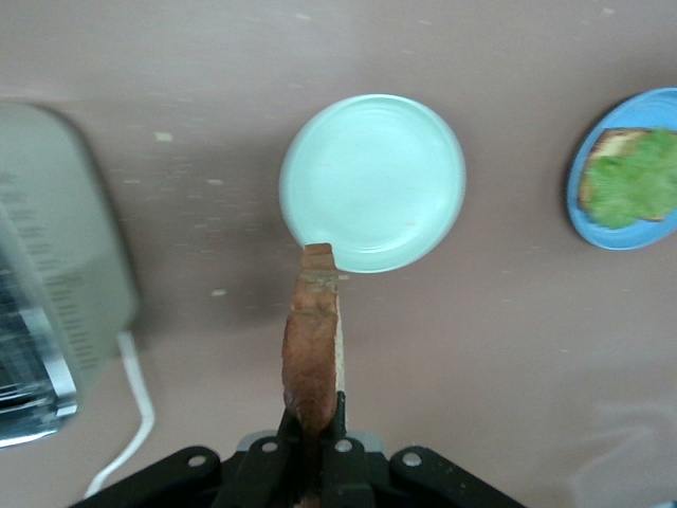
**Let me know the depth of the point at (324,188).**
456 millimeters

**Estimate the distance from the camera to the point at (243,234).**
468 millimeters

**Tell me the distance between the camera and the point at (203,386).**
544 millimeters

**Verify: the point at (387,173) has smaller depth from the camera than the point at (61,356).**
No

